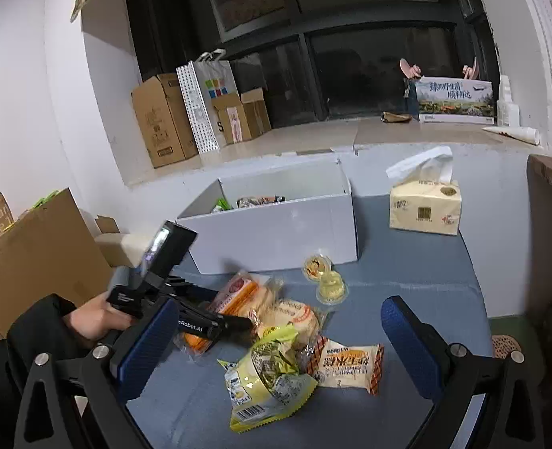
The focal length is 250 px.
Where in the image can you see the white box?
[278, 220]

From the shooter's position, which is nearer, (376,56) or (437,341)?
(437,341)

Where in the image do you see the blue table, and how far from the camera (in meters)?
(401,280), 0.312 meters

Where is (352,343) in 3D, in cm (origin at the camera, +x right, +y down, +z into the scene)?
(8.9, 13.8, 25.0)

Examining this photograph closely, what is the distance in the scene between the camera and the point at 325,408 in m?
0.189

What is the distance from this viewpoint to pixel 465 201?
1.511ft

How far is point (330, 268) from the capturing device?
345 millimetres

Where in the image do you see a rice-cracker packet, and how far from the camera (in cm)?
(352,365), 20.7 cm

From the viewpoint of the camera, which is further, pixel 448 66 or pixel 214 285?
pixel 448 66

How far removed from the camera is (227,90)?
1012 mm

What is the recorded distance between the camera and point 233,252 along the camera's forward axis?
400 mm

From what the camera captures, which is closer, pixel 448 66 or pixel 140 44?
pixel 448 66

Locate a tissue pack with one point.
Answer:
(425, 208)

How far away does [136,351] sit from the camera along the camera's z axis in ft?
0.221

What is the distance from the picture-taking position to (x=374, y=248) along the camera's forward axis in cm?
38.9

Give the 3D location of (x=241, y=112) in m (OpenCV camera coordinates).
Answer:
(-0.137, -0.443, 0.891)

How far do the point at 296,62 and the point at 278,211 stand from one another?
91.9cm

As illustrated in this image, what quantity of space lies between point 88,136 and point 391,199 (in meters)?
1.211

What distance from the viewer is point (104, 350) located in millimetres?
63

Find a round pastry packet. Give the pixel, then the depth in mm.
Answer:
(294,318), 283 mm

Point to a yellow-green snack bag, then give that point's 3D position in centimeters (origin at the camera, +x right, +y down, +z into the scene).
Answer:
[266,383], at (-0.9, 14.2, 18.6)

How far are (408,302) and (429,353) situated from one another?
0.252 meters

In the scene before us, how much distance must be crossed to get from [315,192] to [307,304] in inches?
11.67
